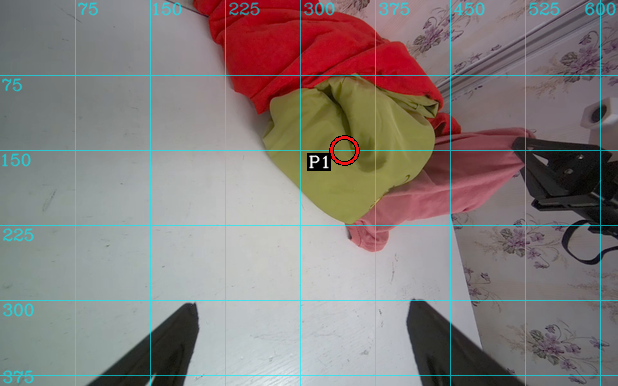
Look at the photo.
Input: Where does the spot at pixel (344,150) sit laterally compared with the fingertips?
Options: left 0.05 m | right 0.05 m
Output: right 0.05 m
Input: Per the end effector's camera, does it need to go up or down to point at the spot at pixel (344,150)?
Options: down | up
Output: up
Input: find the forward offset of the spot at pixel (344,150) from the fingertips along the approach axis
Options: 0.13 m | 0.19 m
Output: 0.19 m
